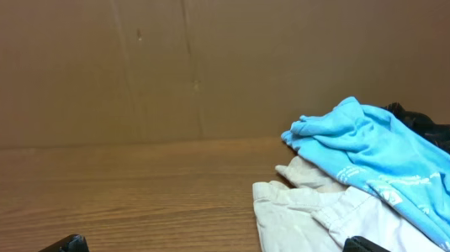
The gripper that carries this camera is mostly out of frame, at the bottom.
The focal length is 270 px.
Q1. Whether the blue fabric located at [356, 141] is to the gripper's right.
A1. Yep.

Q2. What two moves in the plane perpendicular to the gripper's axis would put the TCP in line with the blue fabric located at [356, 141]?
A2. Move 214 mm right and 89 mm down.

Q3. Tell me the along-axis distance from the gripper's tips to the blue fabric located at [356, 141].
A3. 313 mm more.

